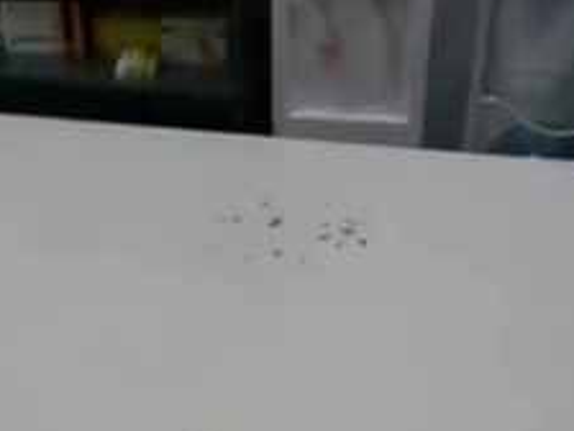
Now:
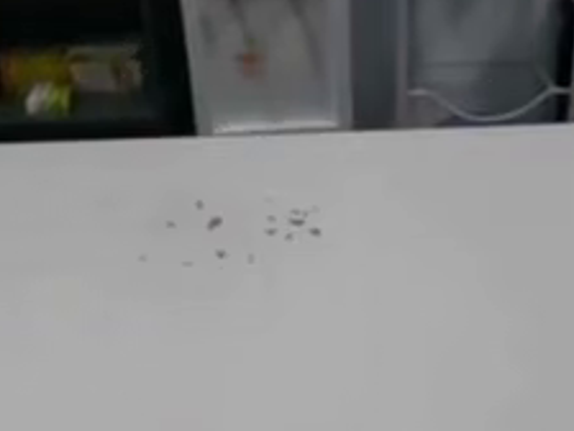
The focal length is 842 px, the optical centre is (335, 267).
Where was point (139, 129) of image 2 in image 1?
[217, 105]
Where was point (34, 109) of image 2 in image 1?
[122, 73]
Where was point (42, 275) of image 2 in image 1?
[118, 253]
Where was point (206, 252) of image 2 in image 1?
[263, 250]
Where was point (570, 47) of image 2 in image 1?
out of view
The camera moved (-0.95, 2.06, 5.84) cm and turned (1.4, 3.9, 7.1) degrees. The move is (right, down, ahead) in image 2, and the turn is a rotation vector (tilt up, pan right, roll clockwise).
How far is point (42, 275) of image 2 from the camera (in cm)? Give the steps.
Same point in image 1: (118, 253)
Lens distortion: small
Corrected for the turn = (118, 253) rotated by (-1.4, -3.9, -7.1) degrees = (57, 305)
Shift in y = 305 - 275 = 30 px
Pixels from centre = 305 - 267 = 38 px
Depth = (focal length * move down - pixels from centre * move ahead) / shift = (842 * 2.06 - 38 * 5.84) / 30 = (1734.52 - 221.92) / 30 = 1512.6 / 30 = 50.4 cm
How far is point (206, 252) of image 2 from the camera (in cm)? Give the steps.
Same point in image 1: (263, 250)
Lens distortion: small
Corrected for the turn = (263, 250) rotated by (-1.4, -3.9, -7.1) degrees = (205, 283)
Shift in y = 283 - 252 = 31 px
Pixels from centre = 283 - 267 = 16 px
Depth = (focal length * move down - pixels from centre * move ahead) / shift = (842 * 2.06 - 16 * 5.84) / 31 = (1734.52 - 93.44) / 31 = 1641.08 / 31 = 52.9 cm
